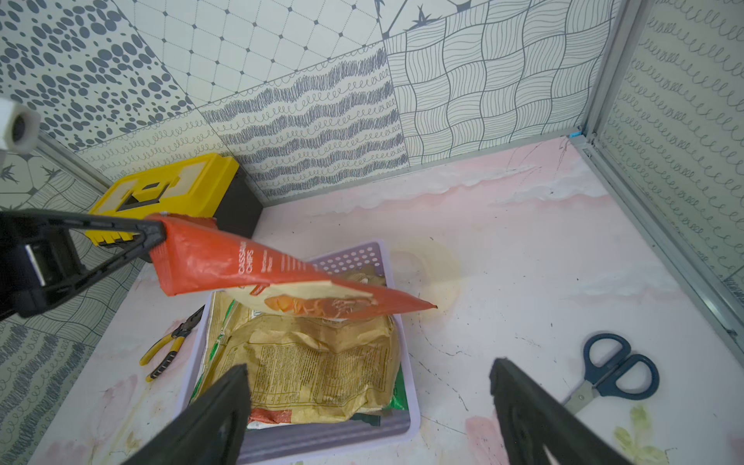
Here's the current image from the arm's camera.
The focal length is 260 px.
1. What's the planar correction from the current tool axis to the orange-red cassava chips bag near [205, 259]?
14 cm to the left / 3 cm down
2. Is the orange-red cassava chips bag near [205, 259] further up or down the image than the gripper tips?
up
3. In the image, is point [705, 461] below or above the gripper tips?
below
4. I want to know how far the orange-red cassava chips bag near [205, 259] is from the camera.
approx. 22 cm
